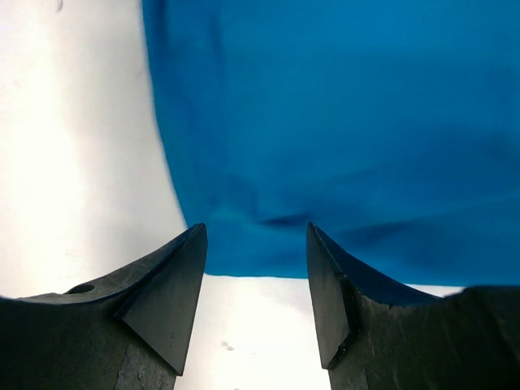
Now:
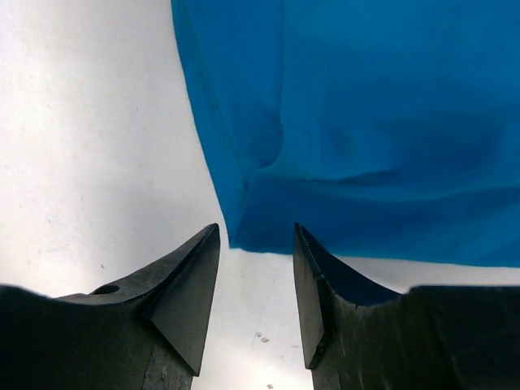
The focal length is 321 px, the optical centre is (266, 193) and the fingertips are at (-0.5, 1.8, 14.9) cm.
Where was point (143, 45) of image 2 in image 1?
[135, 128]
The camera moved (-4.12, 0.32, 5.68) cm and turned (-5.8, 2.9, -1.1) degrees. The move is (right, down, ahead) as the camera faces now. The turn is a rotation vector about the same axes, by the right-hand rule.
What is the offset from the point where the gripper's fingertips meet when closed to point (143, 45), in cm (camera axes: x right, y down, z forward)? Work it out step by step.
Same point in image 1: (135, 128)
Lens distortion: small
Without the rotation = (135, 128) rotated by (5.8, -2.9, 1.1) degrees = (113, 89)
Parallax in y = 89 - 45 = 44 px
Pixels from centre = 89 - 193 = -104 px
Depth = (focal length * move down - pixels from centre * move ahead) / parallax = (321 * 0.32 - (-104) * 5.68) / 44 = (102.72 - (-590.72)) / 44 = 693.44 / 44 = 15.8 cm
Right of the camera = (x - centre x) * depth / focal length = (143 - 266) * 15.8 / 321 = -6.1 cm
Down from the camera = (y - centre y) * depth / focal length = (45 - 193) * 15.8 / 321 = -7.3 cm
From the fingertips = (right, down, depth) - fingertips = (-6.1, -7.3, 15.8) - (-0.5, 1.8, 14.9) = (-5.6, -9.1, 0.9) cm
If I closed now, would that point be between the fingertips? no
